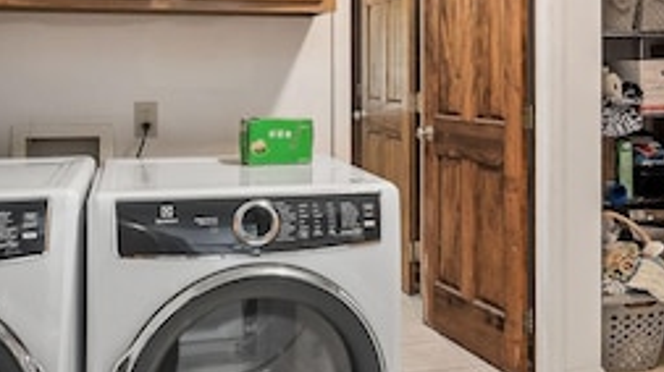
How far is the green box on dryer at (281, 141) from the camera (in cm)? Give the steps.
Edge pixels: (239, 141), (314, 141)
Physical size ≈ 20.5 cm
Size in pixels = 314 - 239 = 75 px
Focal length ≈ 790 px
Depth = focal length · physical size / size in pixels = 790 · 20.5 / 75 = 215.9 cm
